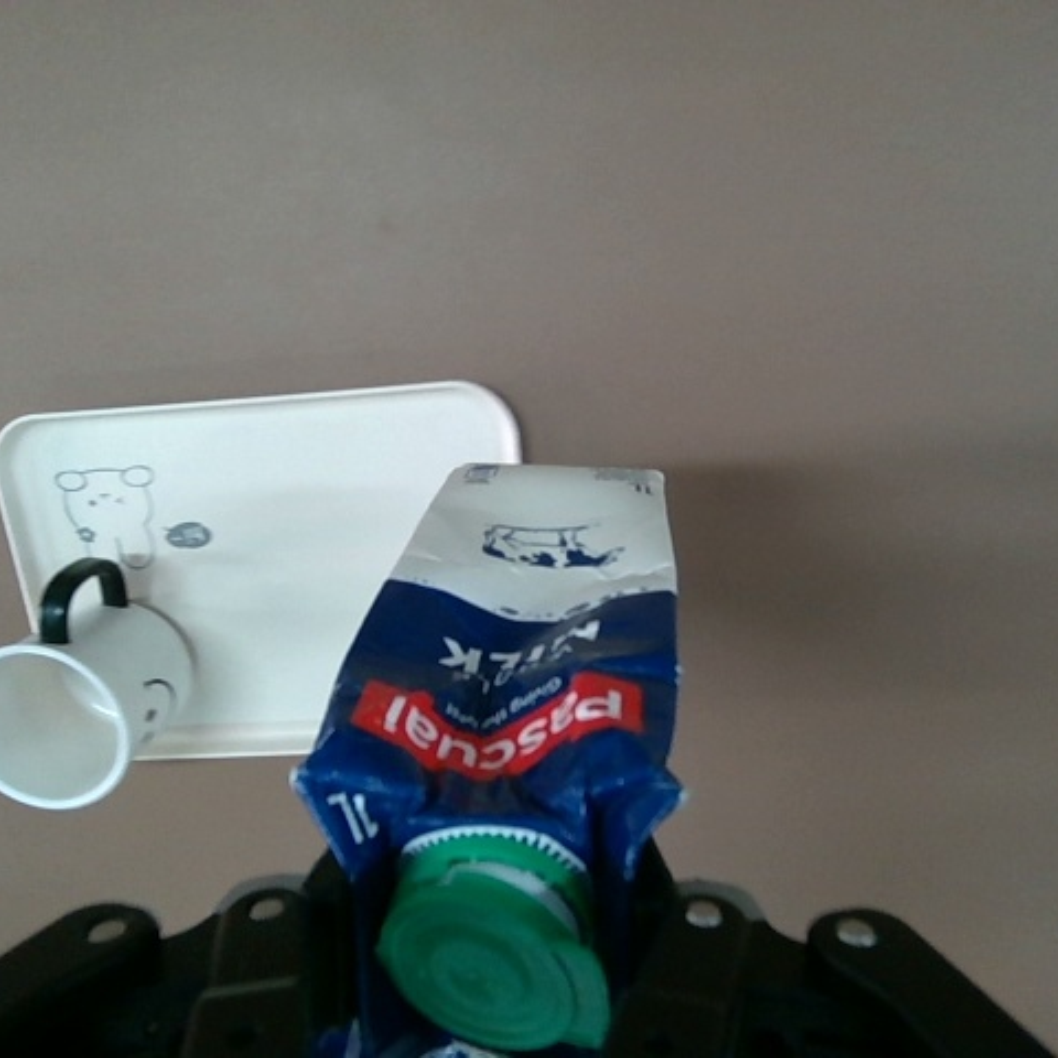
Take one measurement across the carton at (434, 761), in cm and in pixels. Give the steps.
True size ≈ 5.9 cm
Endpoints: (303, 761), (668, 761)
Size in pixels = 668 − 303 = 365 px
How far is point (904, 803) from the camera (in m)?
0.530
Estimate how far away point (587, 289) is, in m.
0.459
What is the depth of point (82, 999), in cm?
9.9
